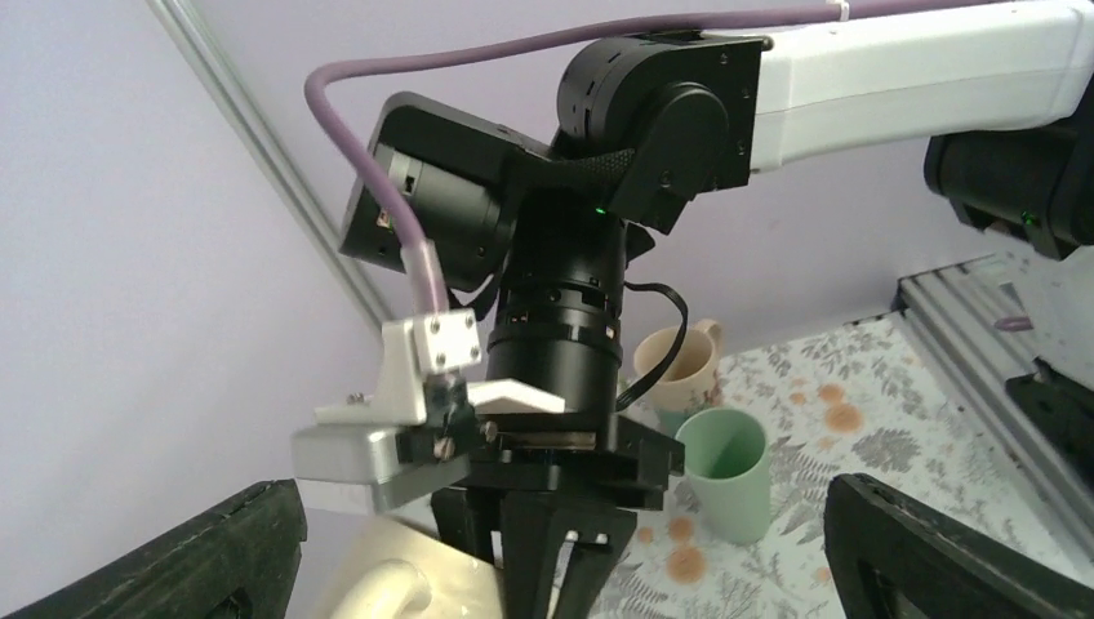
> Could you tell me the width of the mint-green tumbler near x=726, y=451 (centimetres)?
7.0
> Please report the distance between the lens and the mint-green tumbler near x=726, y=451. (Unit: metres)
0.571
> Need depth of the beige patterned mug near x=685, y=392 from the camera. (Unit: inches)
23.7
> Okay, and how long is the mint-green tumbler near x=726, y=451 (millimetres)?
145
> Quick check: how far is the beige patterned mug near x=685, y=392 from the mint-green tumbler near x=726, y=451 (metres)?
0.073
